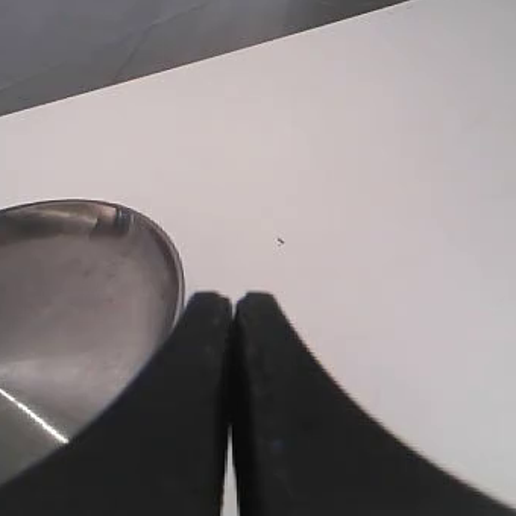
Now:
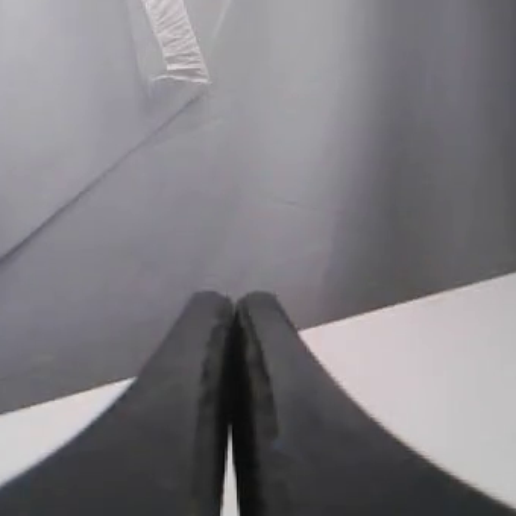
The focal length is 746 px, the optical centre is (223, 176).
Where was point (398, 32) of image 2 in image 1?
out of view
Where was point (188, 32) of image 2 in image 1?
out of view
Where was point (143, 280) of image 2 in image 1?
[101, 5]
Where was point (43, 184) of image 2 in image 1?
out of view
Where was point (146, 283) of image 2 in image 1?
[104, 8]
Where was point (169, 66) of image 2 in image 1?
out of view
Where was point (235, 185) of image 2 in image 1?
out of view
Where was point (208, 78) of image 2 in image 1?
out of view
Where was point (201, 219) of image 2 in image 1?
out of view
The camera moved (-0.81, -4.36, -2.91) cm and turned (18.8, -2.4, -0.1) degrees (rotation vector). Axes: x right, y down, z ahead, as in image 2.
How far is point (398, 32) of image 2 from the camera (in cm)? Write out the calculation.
Same point in image 1: out of view, so can't triangulate
Estimated depth ~ 107.0 cm
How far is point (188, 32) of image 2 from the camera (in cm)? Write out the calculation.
Same point in image 1: out of view, so can't triangulate
Estimated depth ~ 108.1 cm
